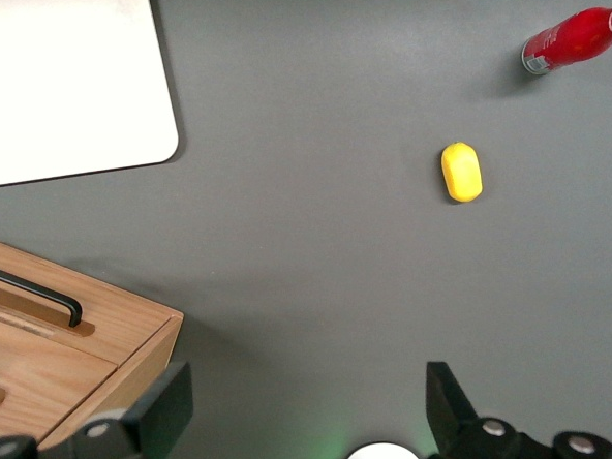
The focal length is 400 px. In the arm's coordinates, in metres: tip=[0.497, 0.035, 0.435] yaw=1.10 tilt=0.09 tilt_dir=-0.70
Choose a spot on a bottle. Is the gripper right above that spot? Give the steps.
Bottle: at (587, 33)
Going straight down, the gripper lands at: (329, 205)
Gap right in the picture ≈ 0.270 m
Gap up in the picture ≈ 0.193 m
Picture right, in the arm's axes = (cos(yaw), sin(yaw)) = (cos(1.10), sin(1.10)) = (0.454, 0.891)
Picture up, in the arm's axes = (-sin(yaw), cos(yaw)) = (-0.891, 0.454)
Move = gap right × picture right + gap up × picture up = 0.270 × (0.454, 0.891) + 0.193 × (-0.891, 0.454) = (-0.049, 0.328) m
Target = tip + move = (0.497, 0.035) + (-0.049, 0.328) = (0.448, 0.363) m
Length of the move = √((-0.049)² + 0.328²) = 0.332 m
Lined up (within 0.02 m)? 0.332 ≥ 0.02, so no
